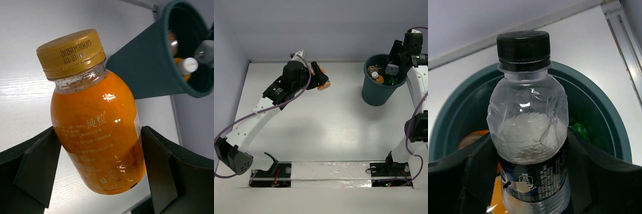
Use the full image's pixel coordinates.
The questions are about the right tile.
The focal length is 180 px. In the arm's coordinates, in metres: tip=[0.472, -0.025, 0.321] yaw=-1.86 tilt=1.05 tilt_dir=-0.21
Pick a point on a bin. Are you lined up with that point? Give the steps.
Bin: at (440, 129)
Where the gripper would land if lowered straight down: (532, 130)
Gap right in the picture ≈ -0.123 m
Gap up in the picture ≈ 0.007 m
Picture right, in the arm's axes = (cos(yaw), sin(yaw)) = (cos(-1.86), sin(-1.86)) = (-0.285, -0.958)
Picture up, in the arm's axes = (-sin(yaw), cos(yaw)) = (0.958, -0.285)
Move = gap right × picture right + gap up × picture up = -0.123 × (-0.285, -0.958) + 0.007 × (0.958, -0.285) = (0.042, 0.116) m
Target = tip + move = (0.472, -0.025) + (0.042, 0.116) = (0.514, 0.091) m
Length of the move = √(0.042² + 0.116²) = 0.123 m
Lined up (within 0.02 m)? 0.123 ≥ 0.02, so no
